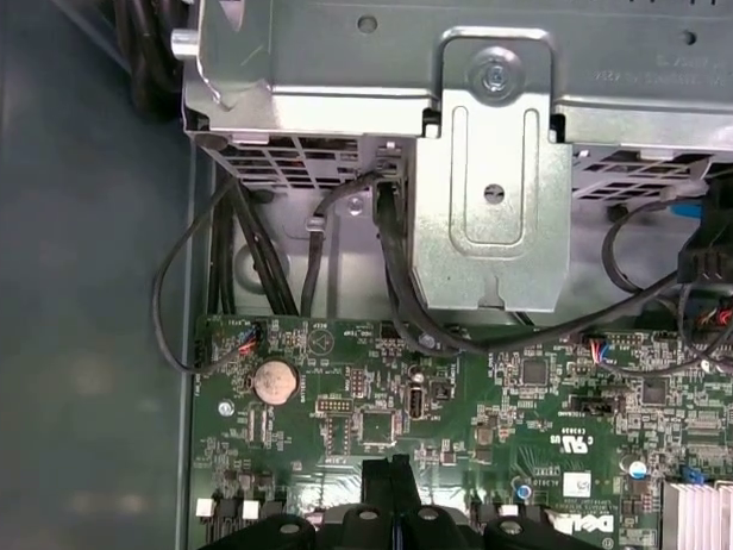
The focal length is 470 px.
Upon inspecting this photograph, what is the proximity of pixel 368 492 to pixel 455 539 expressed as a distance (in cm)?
3.8

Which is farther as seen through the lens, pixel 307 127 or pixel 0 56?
pixel 307 127

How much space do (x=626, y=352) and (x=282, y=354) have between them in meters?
0.165

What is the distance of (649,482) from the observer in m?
0.223

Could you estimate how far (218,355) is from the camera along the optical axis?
22.3cm

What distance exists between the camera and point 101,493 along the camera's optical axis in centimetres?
15.2

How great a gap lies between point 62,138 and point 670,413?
0.885 ft

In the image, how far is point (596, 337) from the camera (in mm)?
212

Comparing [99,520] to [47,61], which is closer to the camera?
[47,61]

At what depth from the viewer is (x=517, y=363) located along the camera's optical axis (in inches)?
8.86

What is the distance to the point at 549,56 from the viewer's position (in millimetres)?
147

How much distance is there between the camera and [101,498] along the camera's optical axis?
0.498 feet

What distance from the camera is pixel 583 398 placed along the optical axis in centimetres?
22.3

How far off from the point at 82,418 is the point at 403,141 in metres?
0.131

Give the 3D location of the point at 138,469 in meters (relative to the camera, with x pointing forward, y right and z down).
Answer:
(0.177, -0.087, 0.075)

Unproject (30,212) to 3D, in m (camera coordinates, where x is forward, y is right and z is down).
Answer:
(0.116, -0.084, -0.016)

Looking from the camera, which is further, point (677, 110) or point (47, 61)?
point (677, 110)
